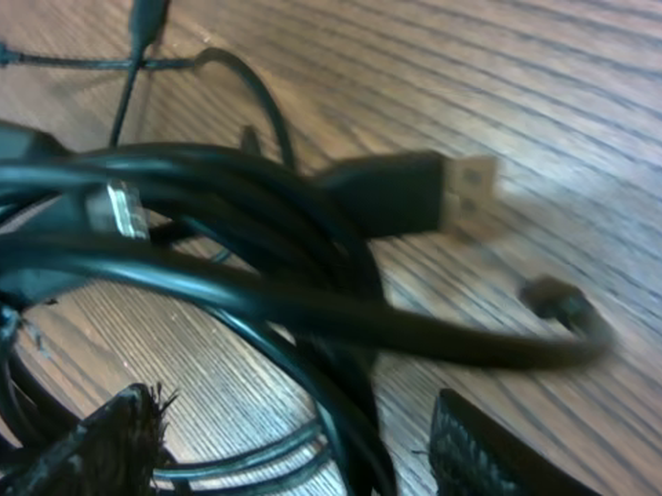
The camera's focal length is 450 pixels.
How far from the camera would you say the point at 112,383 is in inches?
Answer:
around 9.0 inches
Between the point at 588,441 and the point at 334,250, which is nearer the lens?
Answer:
the point at 334,250
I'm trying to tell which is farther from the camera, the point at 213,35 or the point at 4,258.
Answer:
the point at 213,35
